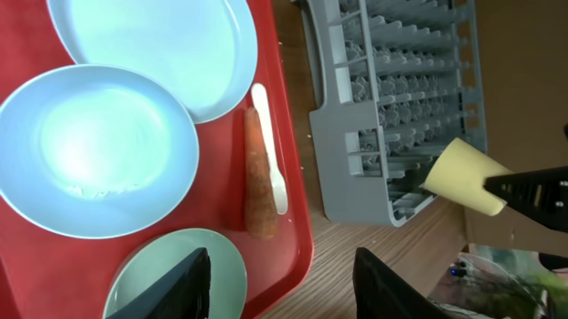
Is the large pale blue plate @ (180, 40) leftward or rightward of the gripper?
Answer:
Left.
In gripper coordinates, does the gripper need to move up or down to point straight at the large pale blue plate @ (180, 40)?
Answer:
Up.
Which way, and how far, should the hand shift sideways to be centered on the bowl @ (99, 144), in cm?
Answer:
14.6 cm left.
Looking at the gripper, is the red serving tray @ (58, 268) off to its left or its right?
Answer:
Left.
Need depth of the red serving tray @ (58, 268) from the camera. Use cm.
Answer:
21.6 cm.
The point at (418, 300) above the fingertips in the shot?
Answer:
No.
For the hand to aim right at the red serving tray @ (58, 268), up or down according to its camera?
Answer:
Down.
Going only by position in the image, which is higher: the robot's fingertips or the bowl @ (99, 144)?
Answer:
The bowl @ (99, 144).
